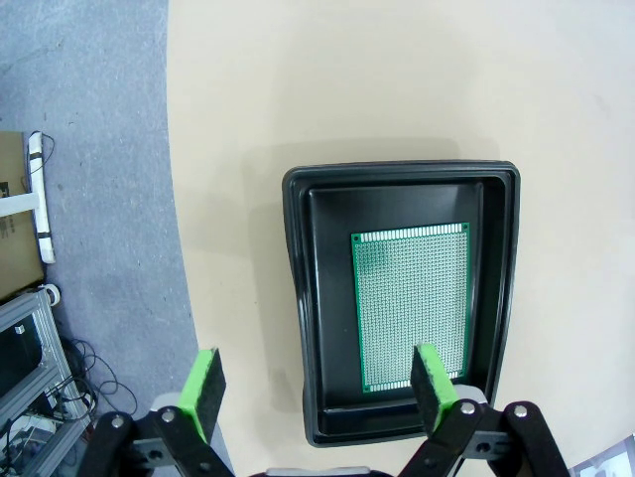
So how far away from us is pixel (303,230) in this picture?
About 0.193 m.

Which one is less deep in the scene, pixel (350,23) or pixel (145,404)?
That's pixel (350,23).

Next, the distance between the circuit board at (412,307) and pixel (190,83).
I'd say 0.202 m.

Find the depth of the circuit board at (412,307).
0.232 m or so.

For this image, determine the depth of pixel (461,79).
Roughly 0.201 m from the viewpoint.

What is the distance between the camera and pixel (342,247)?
Its depth is about 0.221 m.

